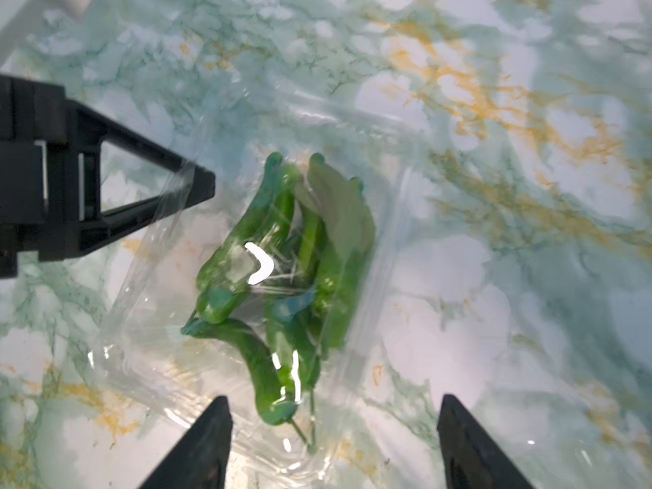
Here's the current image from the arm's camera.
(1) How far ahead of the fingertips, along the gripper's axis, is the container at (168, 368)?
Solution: 3.9 inches.
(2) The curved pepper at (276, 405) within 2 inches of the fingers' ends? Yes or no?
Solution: No.
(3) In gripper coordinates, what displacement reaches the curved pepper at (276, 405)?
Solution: 1.0 inches left / 2.6 inches down / 2.0 inches forward.
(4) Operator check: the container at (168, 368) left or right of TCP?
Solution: Left.
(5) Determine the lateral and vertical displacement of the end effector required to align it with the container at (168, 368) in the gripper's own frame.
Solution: 4.3 inches left / 3.8 inches down.
